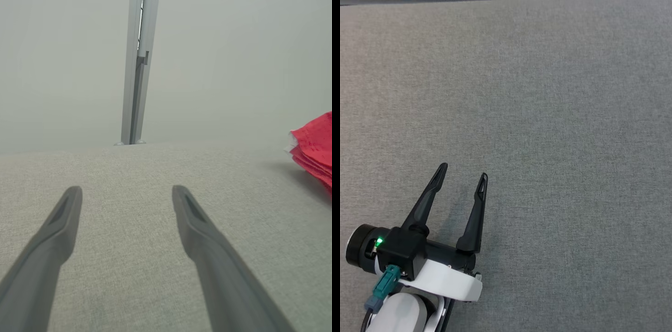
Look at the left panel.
The camera's distance to the grey upright post seen at (135, 69) comes out to 588 millimetres.
The surface at (24, 34) has a depth from the camera of 431 millimetres.
The z-distance from the camera to the surface at (61, 116) is 558 millimetres.
The distance between the lens and the surface at (186, 272) is 186 millimetres.
The straight-line distance between the surface at (35, 251) and the surface at (209, 131) is 761 millimetres.
The z-distance from the camera to the surface at (12, 223) is 194 millimetres.
Behind the surface at (35, 251), at a greater camera distance, sits the surface at (209, 131), by 727 millimetres.
